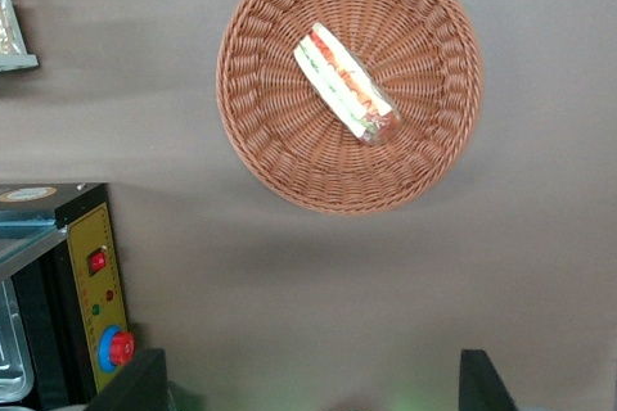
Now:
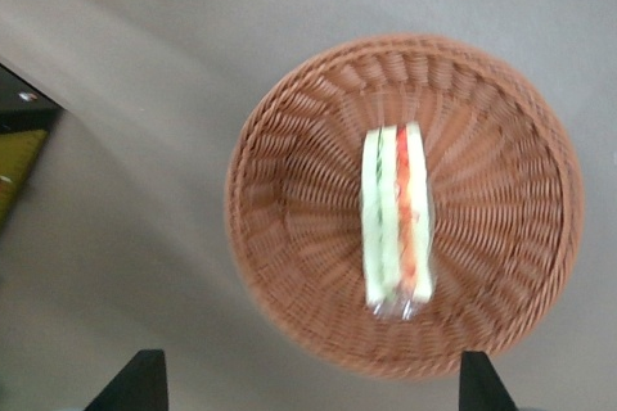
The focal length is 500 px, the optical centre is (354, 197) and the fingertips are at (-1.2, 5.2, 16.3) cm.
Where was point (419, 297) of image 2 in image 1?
[384, 113]
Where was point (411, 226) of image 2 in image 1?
[352, 78]
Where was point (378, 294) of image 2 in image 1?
[361, 129]
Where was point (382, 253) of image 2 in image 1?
[346, 105]
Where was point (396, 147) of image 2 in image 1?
[315, 44]
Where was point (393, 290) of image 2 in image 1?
[367, 120]
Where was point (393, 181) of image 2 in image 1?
[326, 64]
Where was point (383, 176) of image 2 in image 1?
[319, 66]
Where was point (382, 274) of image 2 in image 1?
[354, 116]
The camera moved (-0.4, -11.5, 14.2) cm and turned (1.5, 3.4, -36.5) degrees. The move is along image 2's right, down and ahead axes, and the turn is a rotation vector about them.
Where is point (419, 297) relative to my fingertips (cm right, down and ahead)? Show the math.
Same point in image 1: (384, 113)
Lens distortion: small
Without the rotation = (384, 113) rotated by (-1.5, -3.4, 36.5) degrees = (396, 151)
Shift in y = 151 - 297 = -146 px
Pixels from centre = 151 - 197 = -46 px
Depth = (focal length · move down - pixels from centre · move ahead) / shift = (500 · (-11.5) - (-46) · 14.2) / (-146) = (-5750 - (-653.2)) / (-146) = -5096.8 / (-146) = 34.9 cm
Right of the camera = (x - centre x) · depth / focal length = (419 - 354) · 34.9 / 500 = 4.5 cm
Down from the camera = (y - centre y) · depth / focal length = (297 - 197) · 34.9 / 500 = 7.0 cm
Offset = (right, down, depth) - fingertips = (4.5, 7.0, 34.9) - (-1.2, 5.2, 16.3) = (5.7, 1.8, 18.6) cm
Between the fingers? no
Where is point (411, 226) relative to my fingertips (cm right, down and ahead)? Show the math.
Same point in image 1: (352, 78)
Lens distortion: small
Without the rotation = (352, 78) rotated by (-1.5, -3.4, 36.5) degrees = (391, 104)
Shift in y = 104 - 226 = -122 px
Pixels from centre = 104 - 197 = -93 px
Depth = (focal length · move down - pixels from centre · move ahead) / shift = (500 · (-11.5) - (-93) · 14.2) / (-122) = (-5750 - (-1320.6)) / (-122) = -4429.4 / (-122) = 36.3 cm
Right of the camera = (x - centre x) · depth / focal length = (411 - 354) · 36.3 / 500 = 4.1 cm
Down from the camera = (y - centre y) · depth / focal length = (226 - 197) · 36.3 / 500 = 2.1 cm
Offset = (right, down, depth) - fingertips = (4.1, 2.1, 36.3) - (-1.2, 5.2, 16.3) = (5.3, -3.1, 20.0) cm
Between the fingers? no
